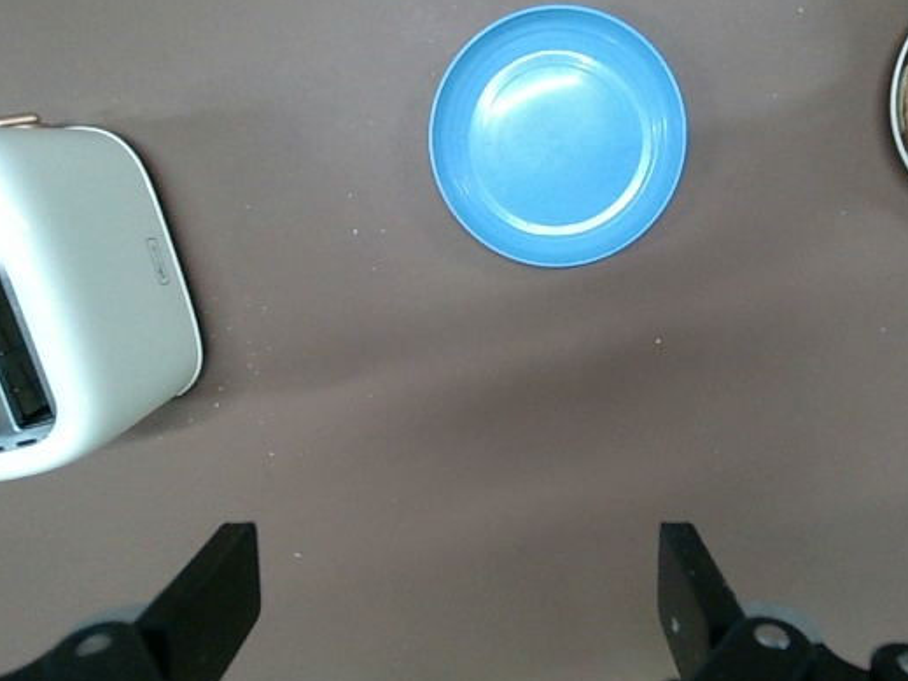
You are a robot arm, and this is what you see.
What planar move lines the claw up with the toaster at 65,298, no forward motion?
(A) right: 26.2 cm, then down: 2.8 cm
(B) left: 26.2 cm, then down: 2.8 cm
(C) left: 26.2 cm, then up: 2.8 cm
(D) right: 26.2 cm, then up: 2.8 cm
Answer: C
To aim straight at the blue plate at 558,109, how far up or down in the gripper's frame should the gripper travel?
(A) up: 16.2 cm
(B) down: 16.2 cm
Answer: A
How much further along its pointing direction must the tool tip go to reach the level of the blue plate at 558,109?
(A) 38.6 cm
(B) 19.2 cm
Answer: A
